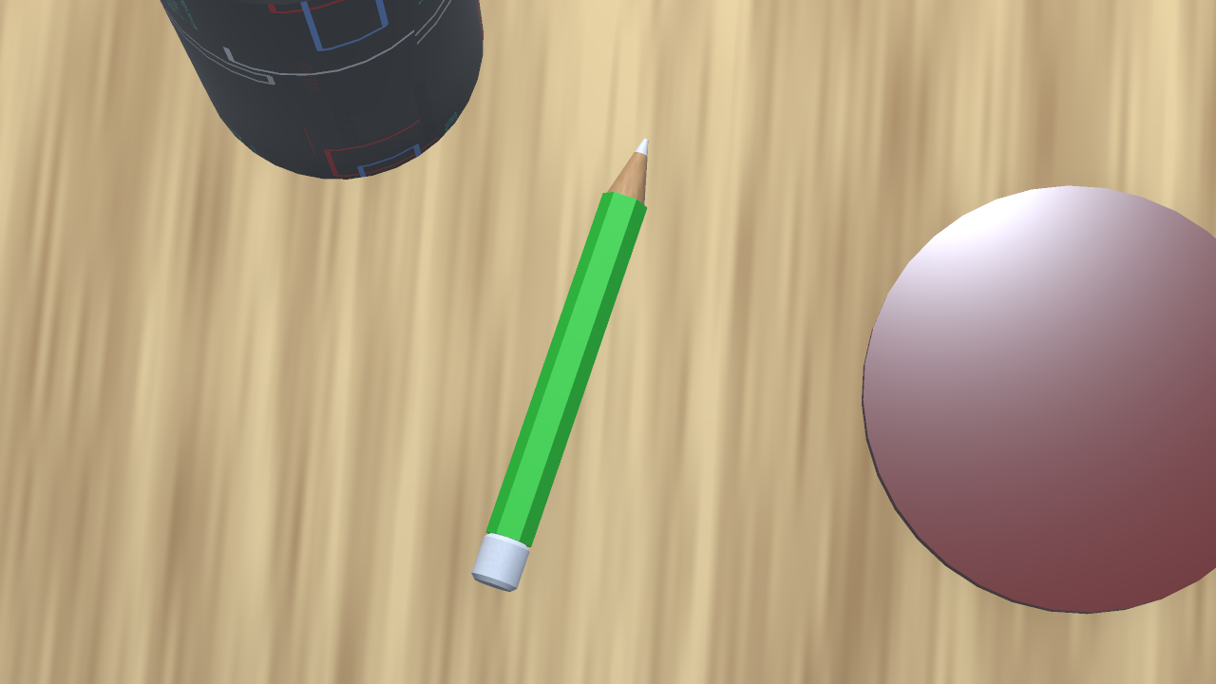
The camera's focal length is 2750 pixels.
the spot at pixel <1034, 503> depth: 0.570 meters
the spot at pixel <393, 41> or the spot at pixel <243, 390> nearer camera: The spot at pixel <393, 41>
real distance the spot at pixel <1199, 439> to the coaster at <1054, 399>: 0.031 meters
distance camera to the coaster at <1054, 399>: 0.574 meters
